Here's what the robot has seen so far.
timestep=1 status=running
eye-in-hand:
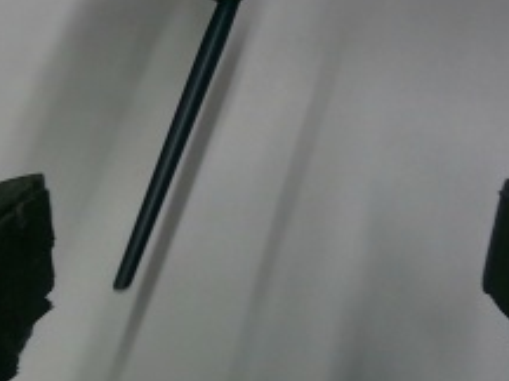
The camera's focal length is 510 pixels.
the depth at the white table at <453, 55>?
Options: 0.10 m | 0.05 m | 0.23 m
0.23 m
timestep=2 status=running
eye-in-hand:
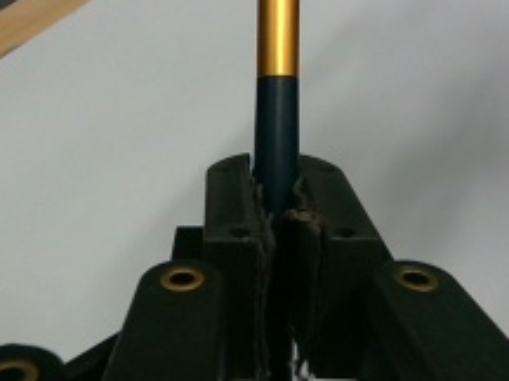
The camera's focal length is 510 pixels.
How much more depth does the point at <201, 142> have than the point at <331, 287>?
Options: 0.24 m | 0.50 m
0.24 m
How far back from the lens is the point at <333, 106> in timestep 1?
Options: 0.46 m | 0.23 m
0.23 m
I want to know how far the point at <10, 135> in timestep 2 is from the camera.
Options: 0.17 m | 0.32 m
0.32 m
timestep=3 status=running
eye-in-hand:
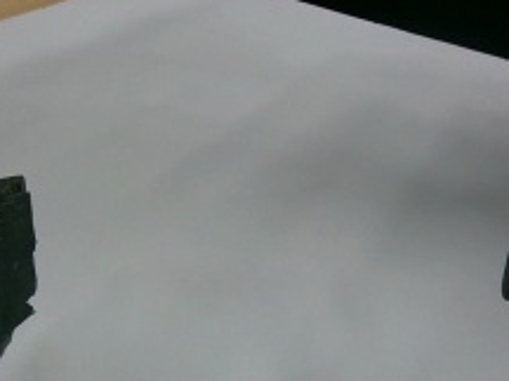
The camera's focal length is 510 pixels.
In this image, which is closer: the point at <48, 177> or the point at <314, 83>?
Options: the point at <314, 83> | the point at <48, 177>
the point at <48, 177>
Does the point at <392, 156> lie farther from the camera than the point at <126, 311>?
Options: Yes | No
Yes
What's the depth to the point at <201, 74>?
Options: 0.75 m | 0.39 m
0.39 m
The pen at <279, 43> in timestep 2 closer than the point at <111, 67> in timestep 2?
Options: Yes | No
Yes
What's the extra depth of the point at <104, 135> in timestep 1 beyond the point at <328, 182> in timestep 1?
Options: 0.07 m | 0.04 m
0.04 m
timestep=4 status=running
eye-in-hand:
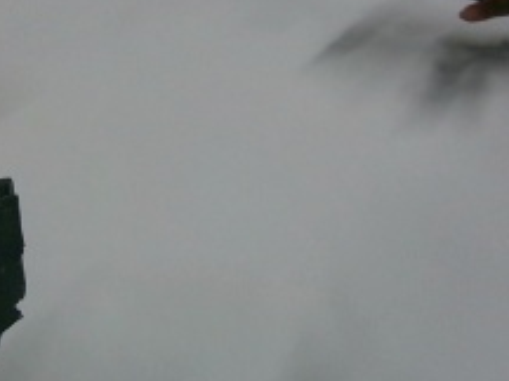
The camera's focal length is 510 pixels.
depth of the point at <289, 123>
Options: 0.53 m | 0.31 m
0.31 m
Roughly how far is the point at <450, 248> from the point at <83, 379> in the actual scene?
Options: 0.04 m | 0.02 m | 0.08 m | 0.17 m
0.17 m
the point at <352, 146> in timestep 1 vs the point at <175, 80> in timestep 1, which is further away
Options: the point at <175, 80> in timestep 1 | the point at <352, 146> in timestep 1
the point at <175, 80> in timestep 1
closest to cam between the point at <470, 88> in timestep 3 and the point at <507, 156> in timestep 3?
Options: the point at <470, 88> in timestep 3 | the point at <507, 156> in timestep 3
the point at <507, 156> in timestep 3
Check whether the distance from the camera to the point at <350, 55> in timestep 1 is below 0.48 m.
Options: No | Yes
Yes
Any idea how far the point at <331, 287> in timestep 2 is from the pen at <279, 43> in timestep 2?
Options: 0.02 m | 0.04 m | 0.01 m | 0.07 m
0.04 m
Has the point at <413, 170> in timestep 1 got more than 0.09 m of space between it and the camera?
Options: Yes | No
Yes
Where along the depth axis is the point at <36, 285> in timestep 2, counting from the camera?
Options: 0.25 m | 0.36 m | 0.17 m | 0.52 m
0.25 m
